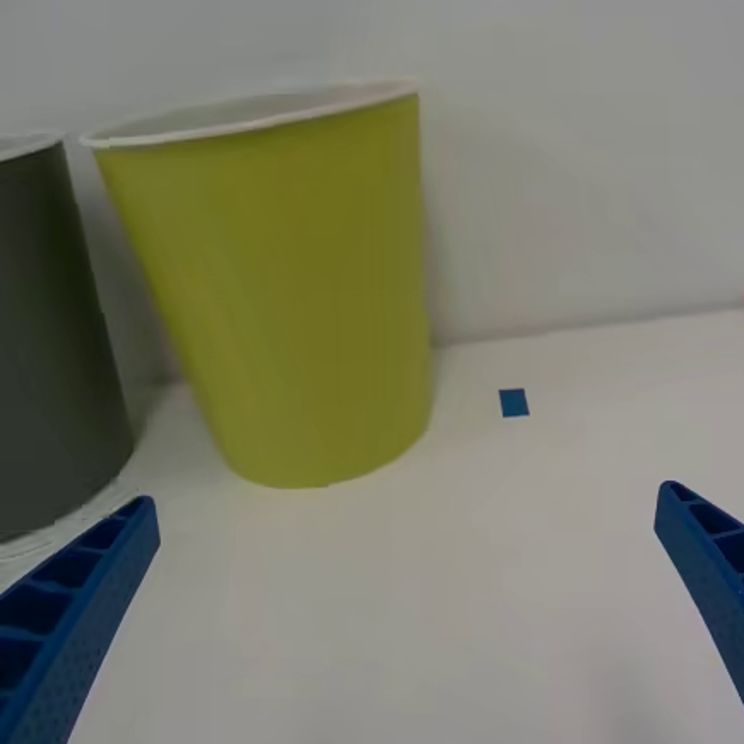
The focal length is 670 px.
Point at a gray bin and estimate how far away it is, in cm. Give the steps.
Pixel: (64, 421)
Edges: (66, 170), (66, 512)
Span in the image = 512 − 170 = 342 px
Physical span ≈ 22.2 cm
Depth = focal length × physical span / span in the image = 670 × 22.2 / 342 = 43.5 cm
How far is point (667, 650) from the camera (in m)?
0.292
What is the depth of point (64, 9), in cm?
45.6
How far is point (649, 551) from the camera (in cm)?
34.6
